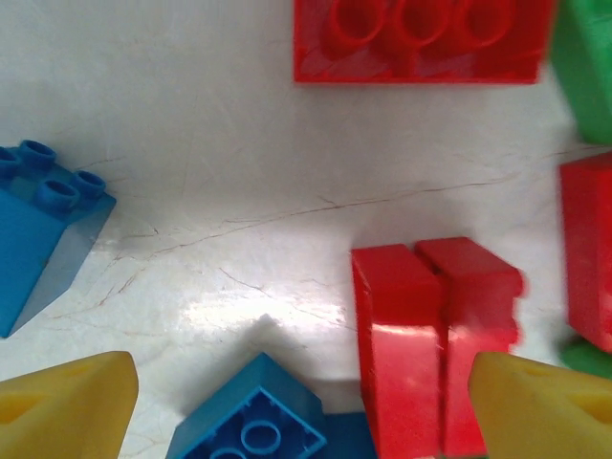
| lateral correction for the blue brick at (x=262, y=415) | left |
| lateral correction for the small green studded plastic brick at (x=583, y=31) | right |
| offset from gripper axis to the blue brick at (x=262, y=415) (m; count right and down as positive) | -0.013, 0.038 |
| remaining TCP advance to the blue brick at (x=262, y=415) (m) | 0.017 |
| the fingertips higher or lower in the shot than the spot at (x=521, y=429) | higher |
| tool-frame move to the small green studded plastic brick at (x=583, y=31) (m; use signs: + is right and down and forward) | 0.074, -0.077, 0.044 |
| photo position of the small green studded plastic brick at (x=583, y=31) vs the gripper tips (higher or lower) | higher |
